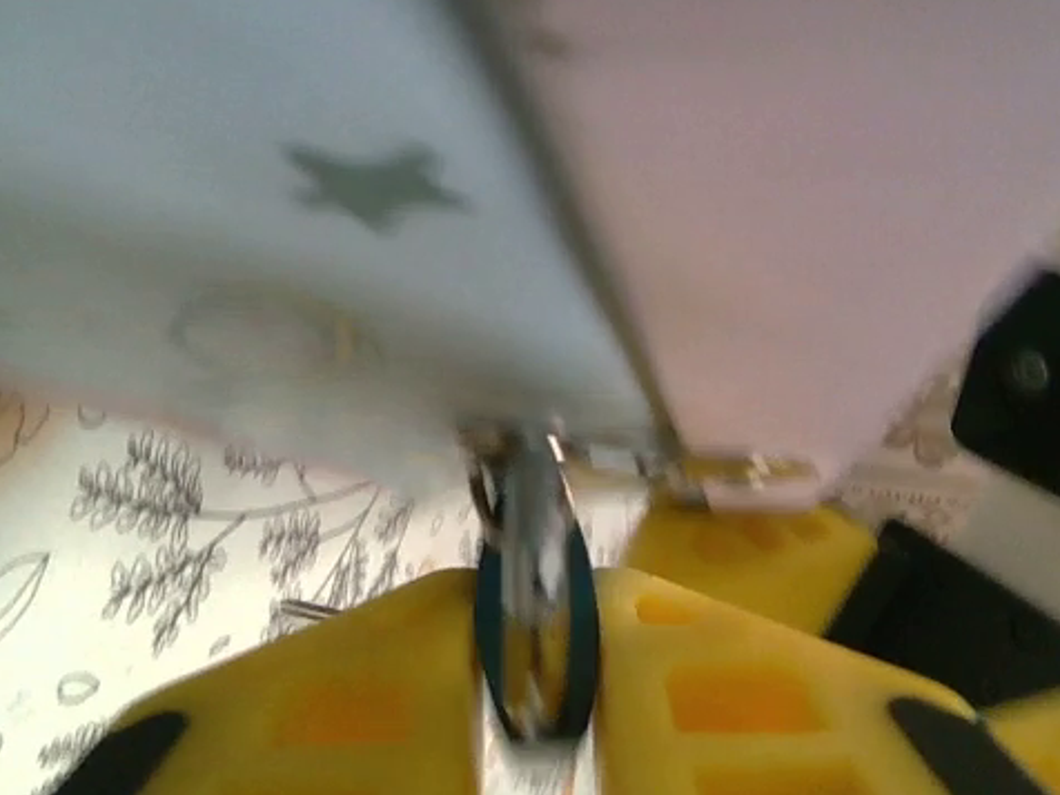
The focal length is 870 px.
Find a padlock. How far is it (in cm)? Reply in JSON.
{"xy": [531, 560], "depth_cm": 7.6}
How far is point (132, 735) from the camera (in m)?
0.061
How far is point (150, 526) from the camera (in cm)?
12.7
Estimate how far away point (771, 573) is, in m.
0.145
